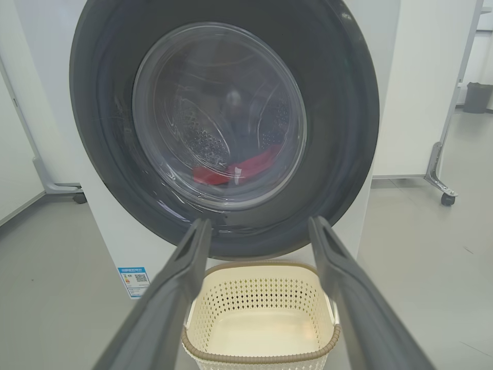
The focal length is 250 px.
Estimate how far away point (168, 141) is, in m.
0.469
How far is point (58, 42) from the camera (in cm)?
35.6
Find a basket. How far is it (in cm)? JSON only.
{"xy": [263, 327], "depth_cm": 55.2}
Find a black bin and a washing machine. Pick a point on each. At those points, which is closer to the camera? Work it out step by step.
Black bin: pixel (480, 91), depth ≈ 222.5 cm
Washing machine: pixel (186, 163), depth ≈ 48.9 cm
Depths: 48.9 < 222.5
Closer: washing machine
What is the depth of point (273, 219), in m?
0.462
